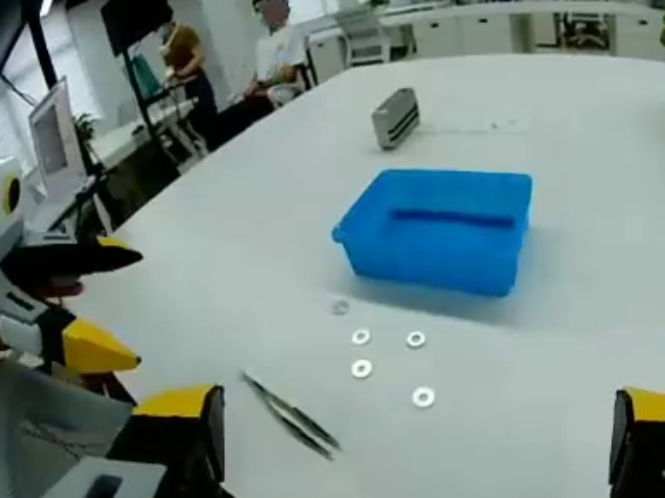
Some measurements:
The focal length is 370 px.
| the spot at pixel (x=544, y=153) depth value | 41.7 centimetres |
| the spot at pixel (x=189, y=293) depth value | 43.5 centimetres |
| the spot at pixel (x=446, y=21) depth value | 223.8 centimetres |
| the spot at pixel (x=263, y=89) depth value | 213.2 centimetres |
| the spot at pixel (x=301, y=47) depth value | 207.8 centimetres |
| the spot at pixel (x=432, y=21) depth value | 230.2 centimetres |
